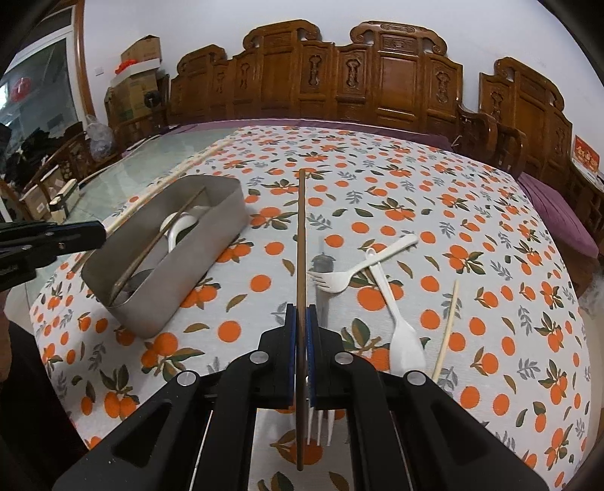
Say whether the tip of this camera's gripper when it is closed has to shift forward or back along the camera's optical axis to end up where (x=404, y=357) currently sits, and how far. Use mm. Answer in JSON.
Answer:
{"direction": "forward", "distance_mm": 18}

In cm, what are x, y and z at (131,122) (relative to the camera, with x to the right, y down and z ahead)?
(-132.4, -103.5, 123.1)

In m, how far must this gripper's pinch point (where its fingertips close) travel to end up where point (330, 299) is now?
0.08

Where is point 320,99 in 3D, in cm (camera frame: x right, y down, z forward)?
(11.0, -86.9, 108.9)

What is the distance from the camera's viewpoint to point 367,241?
0.846 ft

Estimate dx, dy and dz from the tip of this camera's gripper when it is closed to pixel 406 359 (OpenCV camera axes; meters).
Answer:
(0.077, 0.041, 0.017)

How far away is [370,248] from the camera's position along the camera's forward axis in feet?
0.79

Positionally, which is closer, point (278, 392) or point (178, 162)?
point (278, 392)

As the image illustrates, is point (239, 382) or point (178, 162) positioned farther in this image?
point (178, 162)

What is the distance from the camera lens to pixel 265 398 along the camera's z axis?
65mm

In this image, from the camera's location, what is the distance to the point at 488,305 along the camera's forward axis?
18.1cm

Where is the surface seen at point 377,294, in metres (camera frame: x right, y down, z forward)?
(0.071, 0.037, 0.206)

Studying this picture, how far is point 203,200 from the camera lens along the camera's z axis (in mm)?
321

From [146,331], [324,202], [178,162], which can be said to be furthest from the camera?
[178,162]

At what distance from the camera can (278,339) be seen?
93 mm

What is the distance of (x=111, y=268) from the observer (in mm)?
219

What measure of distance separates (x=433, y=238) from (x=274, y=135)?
1.634 feet

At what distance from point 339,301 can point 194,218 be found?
21.8 cm

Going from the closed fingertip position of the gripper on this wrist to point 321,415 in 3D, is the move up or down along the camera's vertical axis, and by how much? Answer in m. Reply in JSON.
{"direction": "down", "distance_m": 0.076}

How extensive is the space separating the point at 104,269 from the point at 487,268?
46.4cm

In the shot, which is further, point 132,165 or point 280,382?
point 132,165

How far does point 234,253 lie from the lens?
25.5 centimetres

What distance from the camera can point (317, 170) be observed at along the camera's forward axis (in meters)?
0.39

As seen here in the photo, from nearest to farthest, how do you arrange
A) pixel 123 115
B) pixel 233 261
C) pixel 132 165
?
pixel 233 261 → pixel 132 165 → pixel 123 115

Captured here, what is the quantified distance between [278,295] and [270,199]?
6.60 inches

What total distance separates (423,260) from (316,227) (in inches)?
5.20

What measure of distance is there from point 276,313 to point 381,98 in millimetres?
1238
